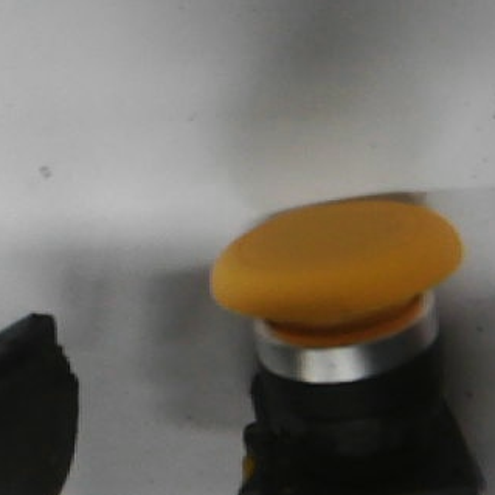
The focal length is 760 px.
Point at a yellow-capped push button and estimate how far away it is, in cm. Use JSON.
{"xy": [342, 267], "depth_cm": 10.5}
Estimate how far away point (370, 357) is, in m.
0.11
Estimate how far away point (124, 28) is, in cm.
12.5
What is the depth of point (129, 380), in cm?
13.6
